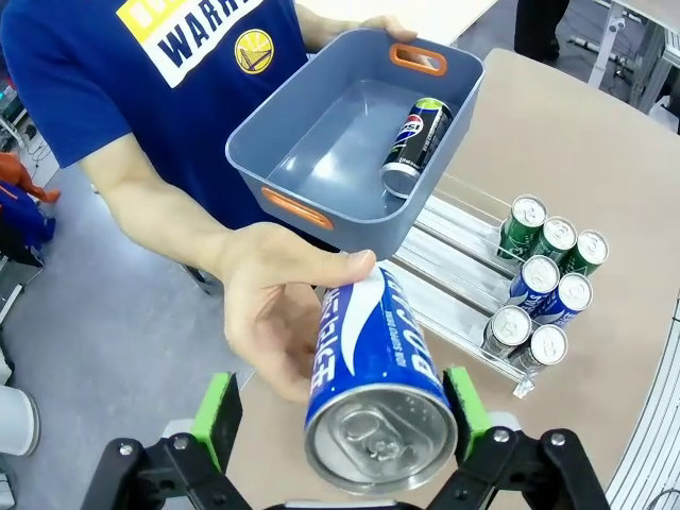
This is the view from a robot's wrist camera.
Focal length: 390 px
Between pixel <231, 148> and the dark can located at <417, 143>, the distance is 19.1 cm.
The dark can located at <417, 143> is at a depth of 38.1 cm.
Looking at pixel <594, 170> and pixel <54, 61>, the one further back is pixel <594, 170>.
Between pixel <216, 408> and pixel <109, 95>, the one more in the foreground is pixel <216, 408>.
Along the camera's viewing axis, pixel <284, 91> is 39.9 cm out.
